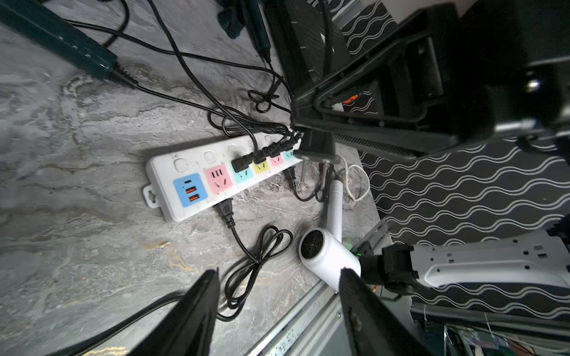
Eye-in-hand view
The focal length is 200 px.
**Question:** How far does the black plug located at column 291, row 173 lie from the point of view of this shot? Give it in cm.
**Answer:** 41 cm

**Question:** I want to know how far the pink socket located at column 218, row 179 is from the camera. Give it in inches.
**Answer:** 11 in

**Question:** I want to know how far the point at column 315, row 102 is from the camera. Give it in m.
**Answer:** 0.11 m

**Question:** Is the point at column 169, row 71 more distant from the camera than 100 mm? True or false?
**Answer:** True

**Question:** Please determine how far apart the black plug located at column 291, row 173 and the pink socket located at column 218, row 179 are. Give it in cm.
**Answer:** 17 cm

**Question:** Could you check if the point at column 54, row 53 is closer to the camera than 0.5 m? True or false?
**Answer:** True

